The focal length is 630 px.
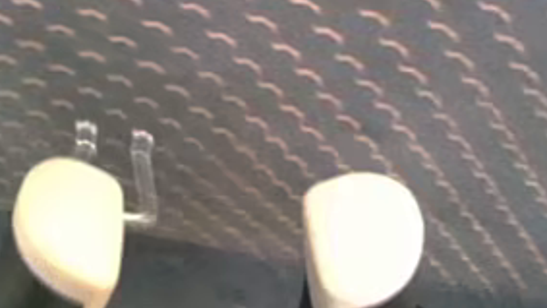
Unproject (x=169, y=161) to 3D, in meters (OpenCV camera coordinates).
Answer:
(-0.055, 0.004, 0.322)

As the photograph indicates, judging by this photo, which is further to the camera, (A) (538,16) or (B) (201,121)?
(B) (201,121)

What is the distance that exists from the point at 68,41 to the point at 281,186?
14.2 centimetres

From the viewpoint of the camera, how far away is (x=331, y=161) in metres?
0.313

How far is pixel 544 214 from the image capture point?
34.2 centimetres

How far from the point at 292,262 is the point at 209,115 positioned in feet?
0.532

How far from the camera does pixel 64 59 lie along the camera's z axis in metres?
0.253

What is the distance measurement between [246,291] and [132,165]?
0.393 feet

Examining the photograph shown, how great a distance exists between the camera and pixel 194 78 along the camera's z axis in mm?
261

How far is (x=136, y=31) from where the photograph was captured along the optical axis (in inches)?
9.30

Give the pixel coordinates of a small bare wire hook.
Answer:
(145, 177)

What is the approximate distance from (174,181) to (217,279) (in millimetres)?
86

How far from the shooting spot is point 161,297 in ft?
1.255

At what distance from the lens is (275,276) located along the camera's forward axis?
408 mm

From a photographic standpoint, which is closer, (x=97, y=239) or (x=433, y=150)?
(x=97, y=239)

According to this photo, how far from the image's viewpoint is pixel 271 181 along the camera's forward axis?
13.17 inches

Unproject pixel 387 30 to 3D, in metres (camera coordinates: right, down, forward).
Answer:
(0.039, -0.044, 0.230)

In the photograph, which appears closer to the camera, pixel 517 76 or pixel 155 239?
pixel 517 76
